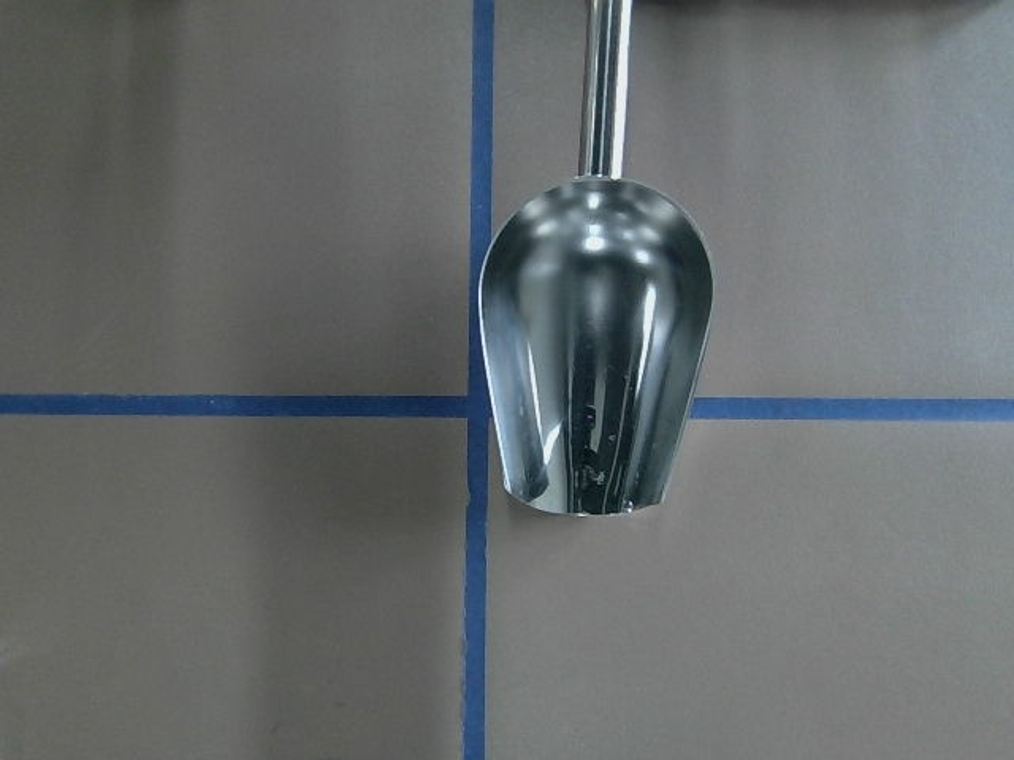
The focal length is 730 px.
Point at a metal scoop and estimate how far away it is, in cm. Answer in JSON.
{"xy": [596, 276], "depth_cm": 30.8}
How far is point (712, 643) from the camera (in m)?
0.34
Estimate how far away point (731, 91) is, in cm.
34.5
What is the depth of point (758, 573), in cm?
33.6
